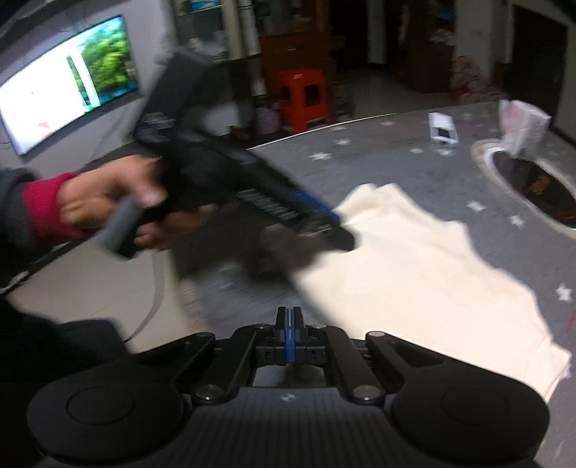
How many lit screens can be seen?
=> One.
Guess how far pixel <363, 225> is from the lens.
=> It's 25.7 cm away.
What is the true 3D distance from the garment at <425, 288> to the red stool at <304, 97>?
=> Roughly 199.4 cm in a straight line.
quick q: pixel <202, 81> farther from cam than pixel <428, 254>?
=> no
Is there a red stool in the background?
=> Yes, there is.
For this photo, is the red stool at <304, 97> or the garment at <425, 288> closer to the camera?
=> The closer one is the garment.
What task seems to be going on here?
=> Someone seems to be handling or folding a white cloth on a table with gripper tools.
